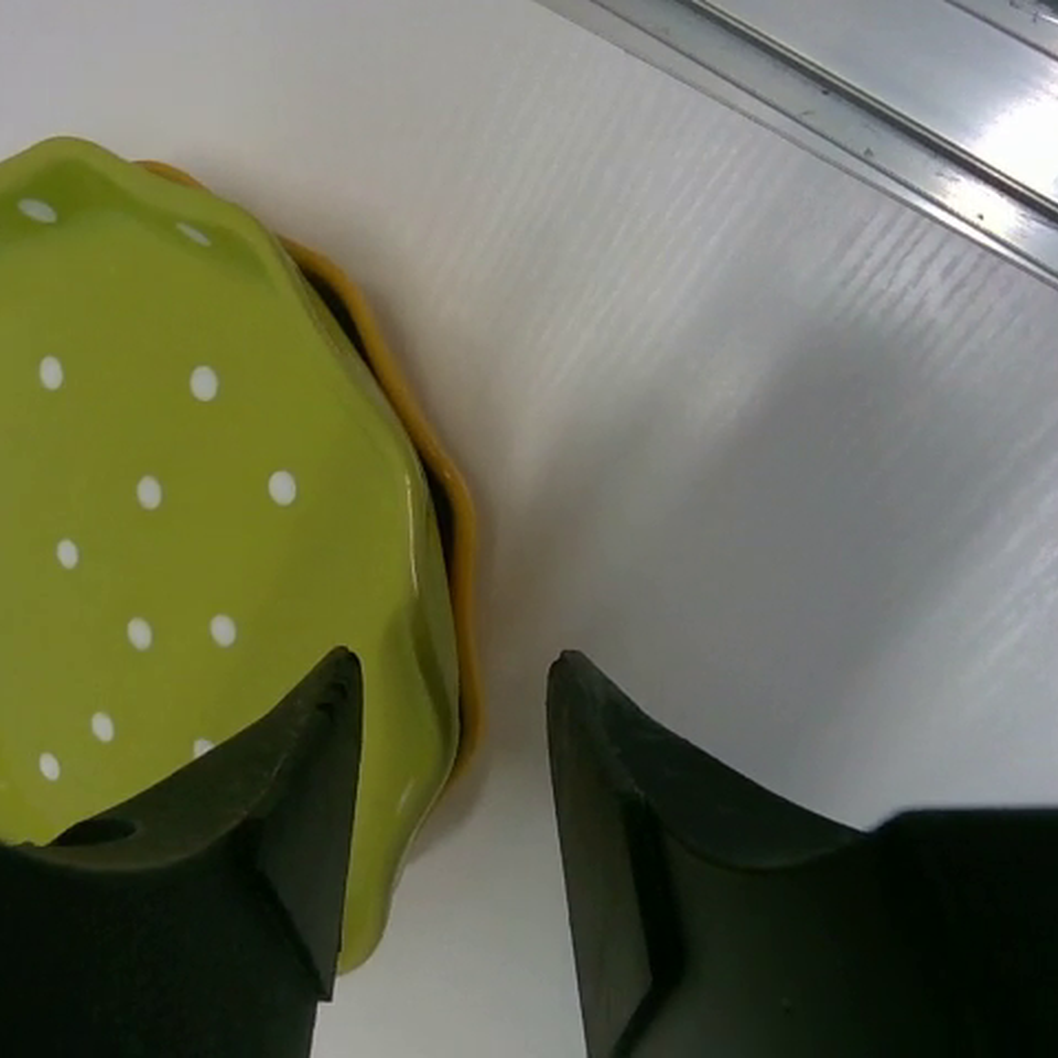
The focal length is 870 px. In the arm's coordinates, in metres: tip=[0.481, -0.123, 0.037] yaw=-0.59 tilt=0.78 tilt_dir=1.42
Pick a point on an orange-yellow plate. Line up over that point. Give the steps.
Orange-yellow plate: at (457, 580)
Going straight down, the gripper lands at: (534, 613)
Gap right in the image ≈ -0.011 m
Gap up in the image ≈ 0.009 m
Image right, in the arm's axes = (cos(yaw), sin(yaw)) = (cos(-0.59), sin(-0.59)) = (0.831, -0.556)
Image up, in the arm's axes = (-sin(yaw), cos(yaw)) = (0.556, 0.831)
Move = gap right * image right + gap up * image up = -0.011 * (0.831, -0.556) + 0.009 * (0.556, 0.831) = (-0.004, 0.014) m
Goal = tip + move = (0.481, -0.123) + (-0.004, 0.014) = (0.477, -0.109) m
Length of the move = sqrt((-0.004)^2 + 0.014^2) = 0.015 m
Already lined up (within 0.02 m)? 0.015 < 0.02, so yes
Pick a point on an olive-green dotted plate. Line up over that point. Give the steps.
Olive-green dotted plate: at (124, 508)
Going straight down, the gripper lands at: (534, 613)
Gap right in the image ≈ -0.085 m
Gap up in the image ≈ 0.023 m
Image right, in the arm's axes = (cos(yaw), sin(yaw)) = (cos(-0.59), sin(-0.59)) = (0.831, -0.556)
Image up, in the arm's axes = (-sin(yaw), cos(yaw)) = (0.556, 0.831)
Move = gap right * image right + gap up * image up = -0.085 * (0.831, -0.556) + 0.023 * (0.556, 0.831) = (-0.058, 0.066) m
Goal = tip + move = (0.481, -0.123) + (-0.058, 0.066) = (0.423, -0.057) m
Length of the move = sqrt((-0.058)^2 + 0.066^2) = 0.088 m
Already lined up (within 0.02 m)? 0.088 >= 0.02, so no
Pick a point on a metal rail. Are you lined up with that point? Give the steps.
Metal rail: at (895, 133)
Going straight down, the gripper lands at: (534, 613)
Gap right in the image ≈ 0.067 m
Gap up in the image ≈ 0.093 m
Image right, in the arm's axes = (cos(yaw), sin(yaw)) = (cos(-0.59), sin(-0.59)) = (0.831, -0.556)
Image up, in the arm's axes = (-sin(yaw), cos(yaw)) = (0.556, 0.831)
Move = gap right * image right + gap up * image up = 0.067 * (0.831, -0.556) + 0.093 * (0.556, 0.831) = (0.107, 0.040) m
Goal = tip + move = (0.481, -0.123) + (0.107, 0.040) = (0.588, -0.083) m
Length of the move = sqrt(0.107^2 + 0.040^2) = 0.114 m
Lined up (within 0.02 m)? 0.114 >= 0.02, so no
